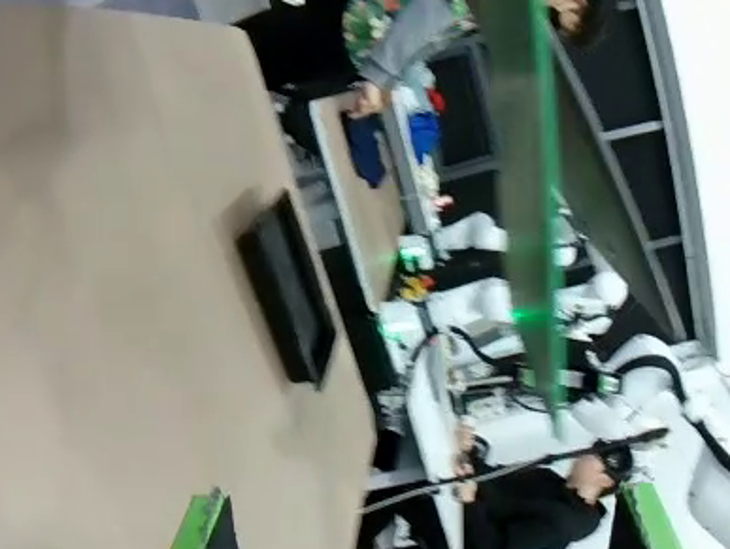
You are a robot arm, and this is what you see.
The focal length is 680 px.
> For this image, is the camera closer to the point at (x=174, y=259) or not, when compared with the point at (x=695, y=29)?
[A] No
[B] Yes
B
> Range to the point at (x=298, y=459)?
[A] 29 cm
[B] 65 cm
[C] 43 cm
B
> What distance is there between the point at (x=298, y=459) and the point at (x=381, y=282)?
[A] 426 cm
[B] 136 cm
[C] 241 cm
B
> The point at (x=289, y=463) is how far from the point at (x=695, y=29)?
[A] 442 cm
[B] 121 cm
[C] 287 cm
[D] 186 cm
A
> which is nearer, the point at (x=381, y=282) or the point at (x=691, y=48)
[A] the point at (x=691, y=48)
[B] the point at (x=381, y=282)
B
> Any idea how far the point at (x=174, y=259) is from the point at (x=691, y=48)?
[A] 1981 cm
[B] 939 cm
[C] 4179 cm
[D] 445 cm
D
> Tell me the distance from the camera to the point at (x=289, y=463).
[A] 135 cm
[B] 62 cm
B
